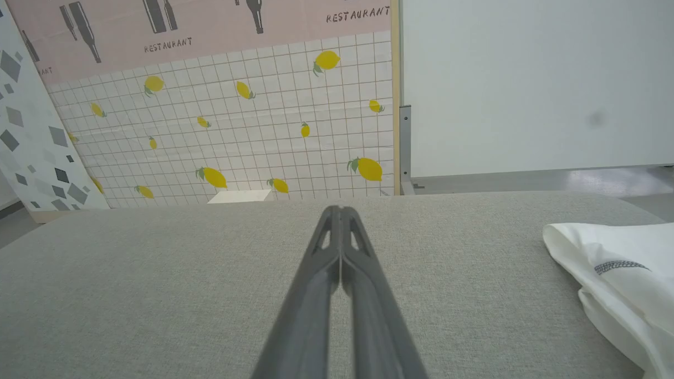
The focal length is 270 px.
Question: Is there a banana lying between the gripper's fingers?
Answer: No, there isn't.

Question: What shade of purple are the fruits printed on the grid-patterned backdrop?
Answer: The printed fruits aren't purple; they are yellow lemons.

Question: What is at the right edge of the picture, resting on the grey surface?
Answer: It is a piece of white fabric with a small dark patterned strip on it.

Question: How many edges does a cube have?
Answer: Twelve edges.

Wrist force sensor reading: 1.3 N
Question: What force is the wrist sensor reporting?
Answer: The wrist sensor is reporting a force of 1.3 N.

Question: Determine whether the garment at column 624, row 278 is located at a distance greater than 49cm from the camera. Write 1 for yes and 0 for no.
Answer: 0

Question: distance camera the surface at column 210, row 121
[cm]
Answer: 90.2cm.

